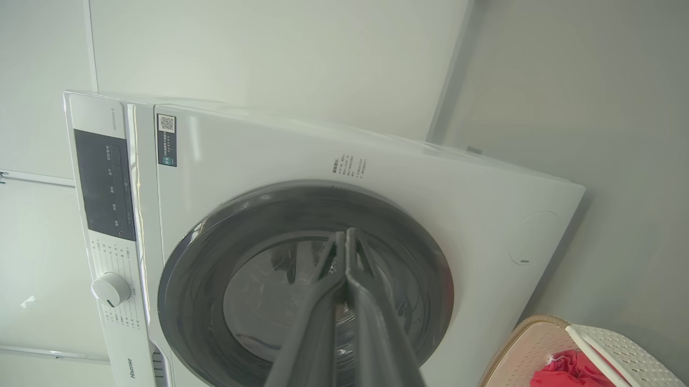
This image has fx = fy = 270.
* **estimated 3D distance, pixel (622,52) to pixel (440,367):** 664 mm
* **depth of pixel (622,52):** 388 mm
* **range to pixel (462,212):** 439 mm
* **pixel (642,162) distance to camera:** 376 mm
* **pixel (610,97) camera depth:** 410 mm
